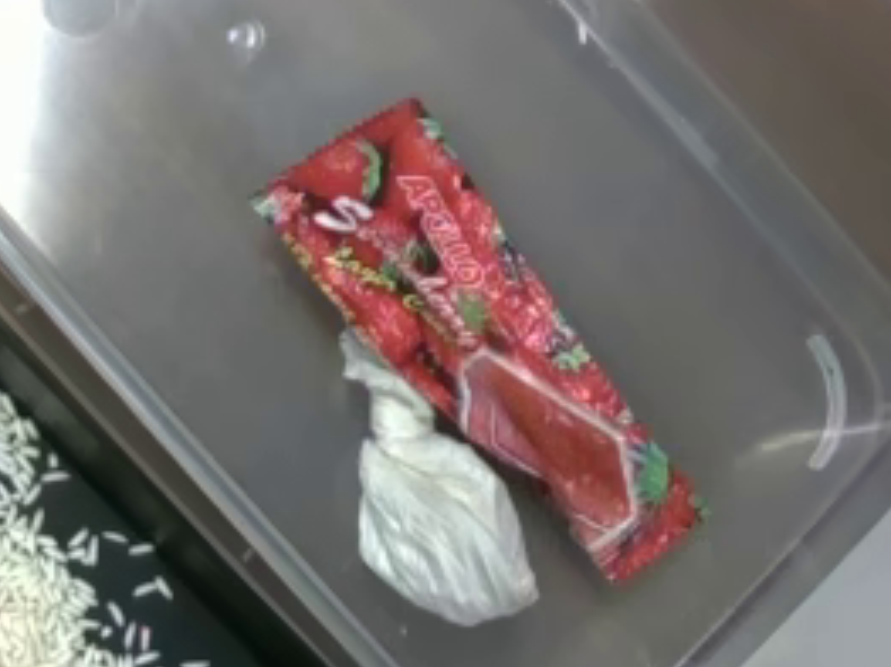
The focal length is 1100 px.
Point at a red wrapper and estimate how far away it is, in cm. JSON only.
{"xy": [381, 214], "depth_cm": 28.0}
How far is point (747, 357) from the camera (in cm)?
31.3
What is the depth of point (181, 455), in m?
0.19
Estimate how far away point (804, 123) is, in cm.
29.5
